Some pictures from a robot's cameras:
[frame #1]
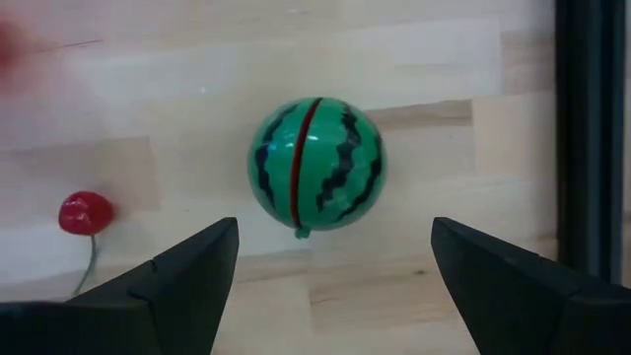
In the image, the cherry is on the left.
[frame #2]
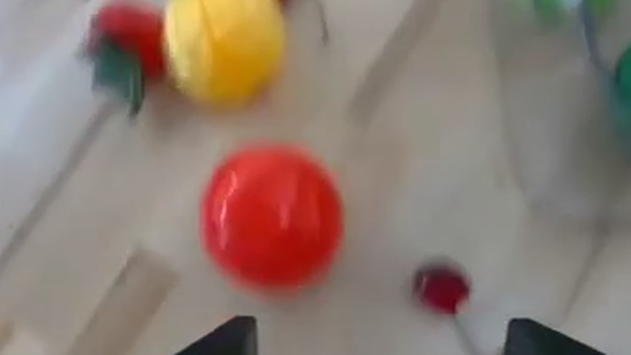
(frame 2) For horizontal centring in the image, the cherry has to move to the left.
